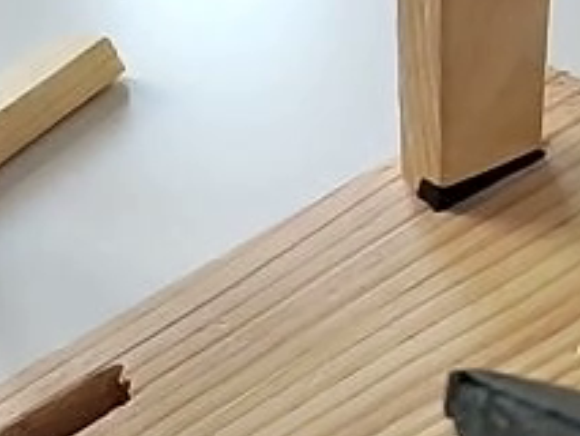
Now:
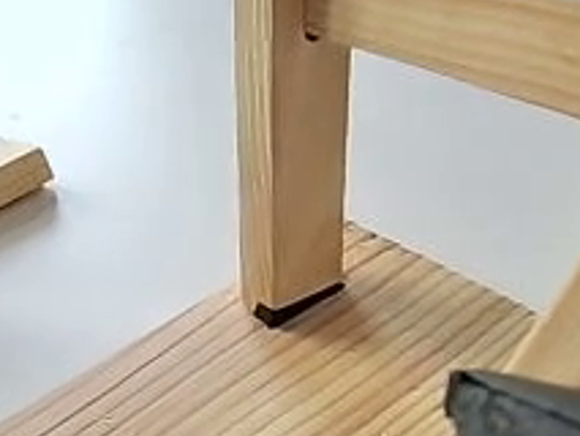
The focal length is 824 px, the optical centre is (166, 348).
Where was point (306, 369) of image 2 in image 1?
[480, 262]
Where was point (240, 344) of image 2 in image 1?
[396, 232]
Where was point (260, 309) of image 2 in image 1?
[424, 187]
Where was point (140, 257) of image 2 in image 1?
[291, 133]
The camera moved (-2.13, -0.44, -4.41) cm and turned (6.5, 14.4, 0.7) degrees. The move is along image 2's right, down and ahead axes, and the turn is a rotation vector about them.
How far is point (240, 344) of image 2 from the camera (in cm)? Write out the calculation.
In image 1: (396, 232)
Lens distortion: small
With the camera's turn undone = (396, 232) rotated by (-6.5, -14.4, -0.7) degrees = (181, 328)
Parallax in x = 181 - 240 = -59 px
Pixels from centre = 181 - 166 = 15 px
Depth = (focal length * move right - pixels from centre * move ahead) / parallax = (824 * (-2.13) - 15 * (-4.41)) / (-59) = (-1755.12 - (-66.15)) / (-59) = -1688.97 / (-59) = 28.6 cm
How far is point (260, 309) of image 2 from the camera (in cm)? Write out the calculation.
In image 1: (424, 187)
Lens distortion: small
With the camera's turn undone = (424, 187) rotated by (-6.5, -14.4, -0.7) degrees = (205, 286)
Parallax in x = 205 - 260 = -55 px
Pixels from centre = 205 - 166 = 39 px
Depth = (focal length * move right - pixels from centre * move ahead) / parallax = (824 * (-2.13) - 39 * (-4.41)) / (-55) = (-1755.12 - (-171.99)) / (-55) = -1583.13 / (-55) = 28.8 cm
